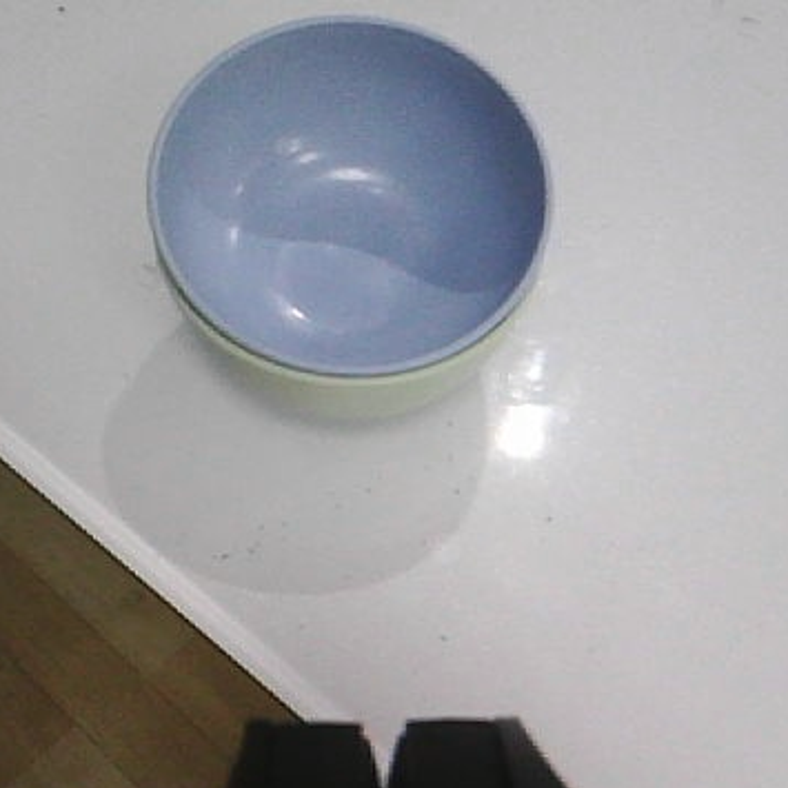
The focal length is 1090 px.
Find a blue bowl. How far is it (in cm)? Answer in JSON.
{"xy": [349, 178], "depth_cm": 42.7}
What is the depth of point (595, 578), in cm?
38.3
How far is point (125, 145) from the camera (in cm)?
47.2
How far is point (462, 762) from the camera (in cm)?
10.5
